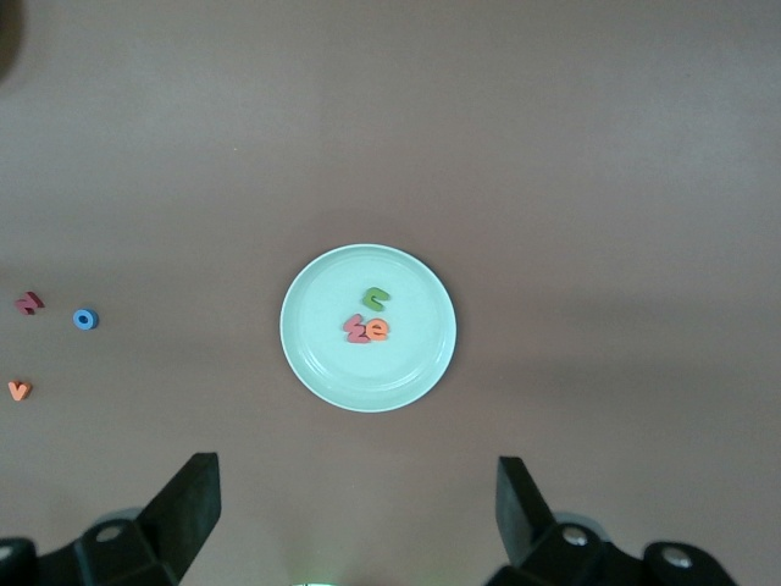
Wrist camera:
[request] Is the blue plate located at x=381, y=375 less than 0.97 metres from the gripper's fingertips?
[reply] Yep.
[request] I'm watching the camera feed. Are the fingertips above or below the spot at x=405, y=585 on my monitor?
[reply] Above.
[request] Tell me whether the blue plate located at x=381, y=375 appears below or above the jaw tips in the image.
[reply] Above.
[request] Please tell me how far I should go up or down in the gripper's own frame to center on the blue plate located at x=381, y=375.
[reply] Down 0.082 metres.
